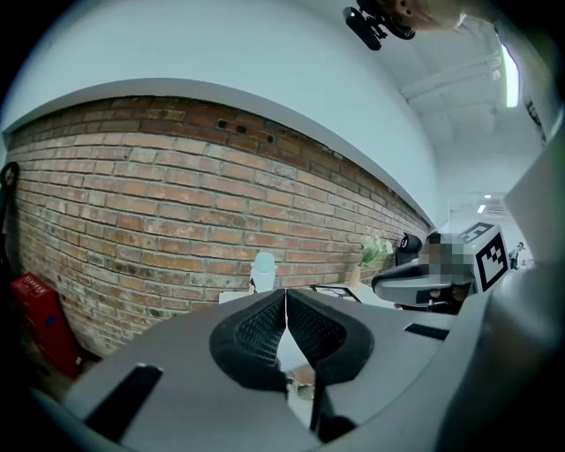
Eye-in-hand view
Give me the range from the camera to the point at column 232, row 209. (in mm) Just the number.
450
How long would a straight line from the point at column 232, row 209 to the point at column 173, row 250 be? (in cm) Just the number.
25.3
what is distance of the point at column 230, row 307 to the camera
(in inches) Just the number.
2.8
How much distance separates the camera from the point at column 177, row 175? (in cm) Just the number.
36.4
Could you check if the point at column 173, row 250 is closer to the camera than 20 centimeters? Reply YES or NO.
NO
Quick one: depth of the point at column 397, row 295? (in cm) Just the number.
12.1
